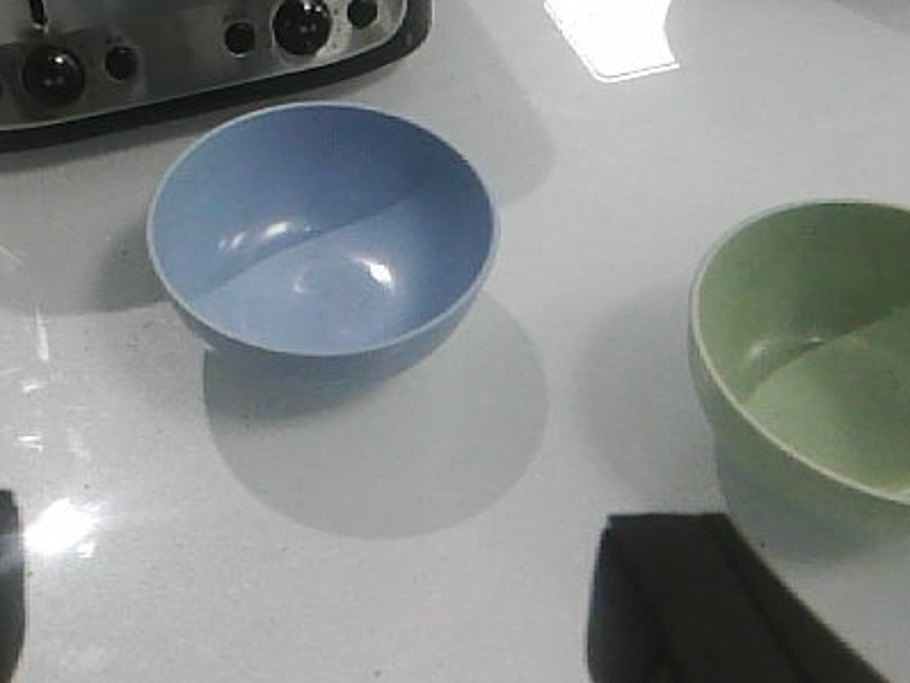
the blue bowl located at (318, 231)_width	0.131 m
